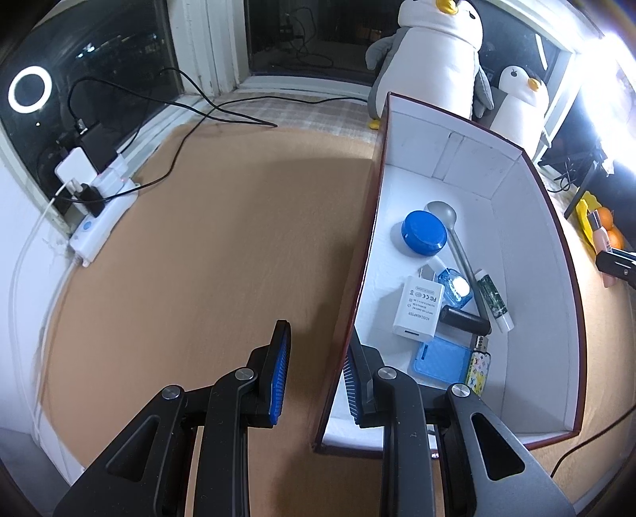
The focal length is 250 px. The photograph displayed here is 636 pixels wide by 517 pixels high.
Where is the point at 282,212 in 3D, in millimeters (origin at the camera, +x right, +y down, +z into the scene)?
(-32, -53, 246)

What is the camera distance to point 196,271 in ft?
0.69

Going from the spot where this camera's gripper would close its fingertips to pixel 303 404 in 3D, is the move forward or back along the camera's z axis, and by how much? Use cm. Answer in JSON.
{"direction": "forward", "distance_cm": 3.1}

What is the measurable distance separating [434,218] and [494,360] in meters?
0.16

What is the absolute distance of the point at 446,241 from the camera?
223 mm

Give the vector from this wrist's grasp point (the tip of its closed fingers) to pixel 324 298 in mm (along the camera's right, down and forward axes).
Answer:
(10, -7, 73)

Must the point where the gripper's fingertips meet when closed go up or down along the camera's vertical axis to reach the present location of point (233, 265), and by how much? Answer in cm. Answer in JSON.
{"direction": "up", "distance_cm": 3.4}

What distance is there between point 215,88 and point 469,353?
62.0 cm

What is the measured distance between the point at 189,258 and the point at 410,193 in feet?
0.84

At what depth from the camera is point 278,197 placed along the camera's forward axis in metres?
0.26

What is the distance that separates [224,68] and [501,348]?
2.112ft

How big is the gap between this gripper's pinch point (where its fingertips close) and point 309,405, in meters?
0.08

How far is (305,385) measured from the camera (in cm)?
16.9

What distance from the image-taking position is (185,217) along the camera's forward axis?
0.794ft

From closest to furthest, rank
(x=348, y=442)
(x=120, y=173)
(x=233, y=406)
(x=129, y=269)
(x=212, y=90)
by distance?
1. (x=233, y=406)
2. (x=348, y=442)
3. (x=129, y=269)
4. (x=120, y=173)
5. (x=212, y=90)

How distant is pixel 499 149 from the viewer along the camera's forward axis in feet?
0.68

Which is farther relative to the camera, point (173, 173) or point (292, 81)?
point (292, 81)

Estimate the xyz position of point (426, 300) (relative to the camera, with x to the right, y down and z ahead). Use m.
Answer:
(0.089, 0.029, 0.177)

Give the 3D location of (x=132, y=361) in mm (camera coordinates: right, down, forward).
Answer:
(-165, 88, 165)

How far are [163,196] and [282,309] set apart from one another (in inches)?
8.43

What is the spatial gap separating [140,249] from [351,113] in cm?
38.6

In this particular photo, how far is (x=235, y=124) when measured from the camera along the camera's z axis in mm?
340

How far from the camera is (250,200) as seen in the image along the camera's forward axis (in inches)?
10.01

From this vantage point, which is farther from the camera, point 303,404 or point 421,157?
point 421,157

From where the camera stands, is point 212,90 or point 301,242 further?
point 212,90

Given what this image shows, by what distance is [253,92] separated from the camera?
41.3 centimetres

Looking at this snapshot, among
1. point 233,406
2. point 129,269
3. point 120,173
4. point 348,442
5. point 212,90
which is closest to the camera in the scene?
point 233,406
